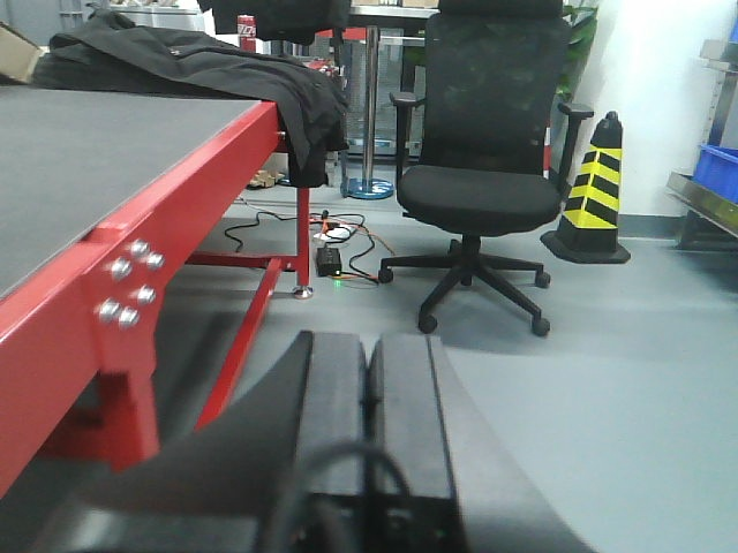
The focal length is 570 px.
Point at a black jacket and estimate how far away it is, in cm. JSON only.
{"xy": [206, 63], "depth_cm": 132.8}
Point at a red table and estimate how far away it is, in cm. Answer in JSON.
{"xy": [163, 218], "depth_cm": 63.3}
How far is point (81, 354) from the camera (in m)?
0.443
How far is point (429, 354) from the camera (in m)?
0.107
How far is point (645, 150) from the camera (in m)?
2.526
